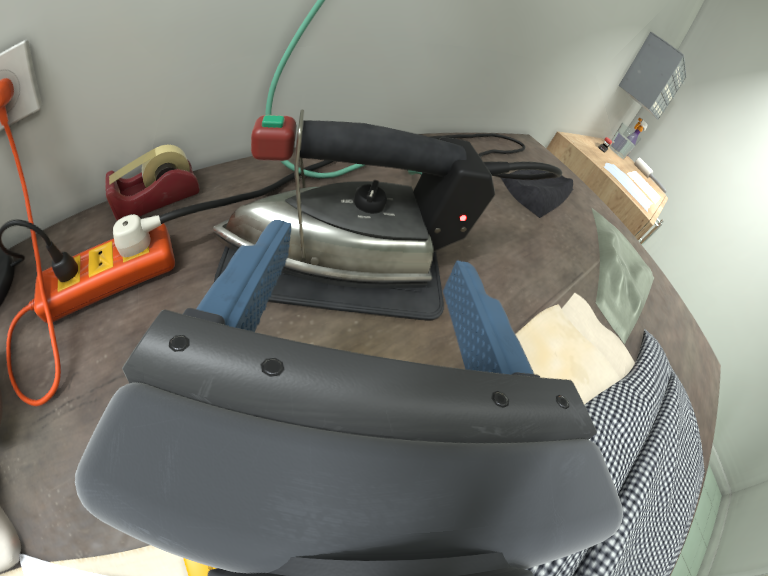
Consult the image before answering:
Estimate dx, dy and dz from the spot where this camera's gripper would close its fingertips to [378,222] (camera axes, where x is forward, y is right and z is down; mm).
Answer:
(128, 1, -45)

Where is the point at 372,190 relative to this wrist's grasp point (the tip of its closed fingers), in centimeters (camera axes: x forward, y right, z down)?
(12.1, -0.5, -7.3)

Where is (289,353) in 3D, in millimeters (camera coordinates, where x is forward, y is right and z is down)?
(61, -19, 13)

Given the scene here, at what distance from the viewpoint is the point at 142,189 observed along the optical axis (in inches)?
11.29

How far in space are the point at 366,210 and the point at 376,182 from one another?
0.096 feet

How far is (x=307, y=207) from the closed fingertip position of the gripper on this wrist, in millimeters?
144

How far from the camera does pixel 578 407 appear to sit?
0.069 m

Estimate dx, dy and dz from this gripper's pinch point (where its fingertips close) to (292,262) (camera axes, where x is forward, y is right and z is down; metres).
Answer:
(0.126, -0.078, -0.009)

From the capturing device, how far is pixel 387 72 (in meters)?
0.407

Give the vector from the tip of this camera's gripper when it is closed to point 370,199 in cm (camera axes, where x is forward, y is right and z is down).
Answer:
(11.9, -0.6, -6.4)

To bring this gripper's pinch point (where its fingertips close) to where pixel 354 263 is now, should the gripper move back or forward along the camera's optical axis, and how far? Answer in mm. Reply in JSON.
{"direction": "forward", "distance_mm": 135}

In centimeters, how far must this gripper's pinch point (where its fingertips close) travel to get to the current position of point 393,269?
14.9

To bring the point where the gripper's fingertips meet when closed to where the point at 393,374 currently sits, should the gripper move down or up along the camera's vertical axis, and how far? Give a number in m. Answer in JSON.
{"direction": "down", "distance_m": 0.033}

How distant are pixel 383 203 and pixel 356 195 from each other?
0.026m

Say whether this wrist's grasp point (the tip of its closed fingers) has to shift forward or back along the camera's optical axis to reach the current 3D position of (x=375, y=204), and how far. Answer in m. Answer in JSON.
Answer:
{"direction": "forward", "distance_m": 0.125}

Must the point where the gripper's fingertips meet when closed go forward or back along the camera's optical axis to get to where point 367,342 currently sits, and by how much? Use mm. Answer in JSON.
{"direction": "forward", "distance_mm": 133}

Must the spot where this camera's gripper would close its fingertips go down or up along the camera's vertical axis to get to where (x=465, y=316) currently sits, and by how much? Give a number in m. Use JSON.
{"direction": "down", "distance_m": 0.027}

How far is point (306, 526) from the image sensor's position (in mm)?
34

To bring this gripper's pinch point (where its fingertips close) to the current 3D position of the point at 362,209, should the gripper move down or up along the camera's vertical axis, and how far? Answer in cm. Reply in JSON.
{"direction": "up", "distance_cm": 5.7}
